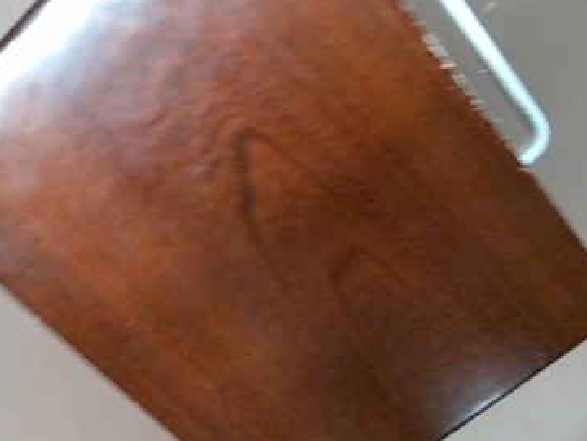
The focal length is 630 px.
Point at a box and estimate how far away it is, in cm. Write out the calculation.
Position in the image: (253, 182)
Endpoints: (121, 388), (426, 48)
Apparent size = √((426 - 121)² + (388 - 48)²) = 457 px
Real size ≈ 25.1 cm
Depth = focal length × real size / apparent size = 630 × 25.1 / 457 = 34.6 cm
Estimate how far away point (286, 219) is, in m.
0.34
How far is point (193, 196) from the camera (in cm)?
33.8
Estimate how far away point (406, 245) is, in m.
0.35
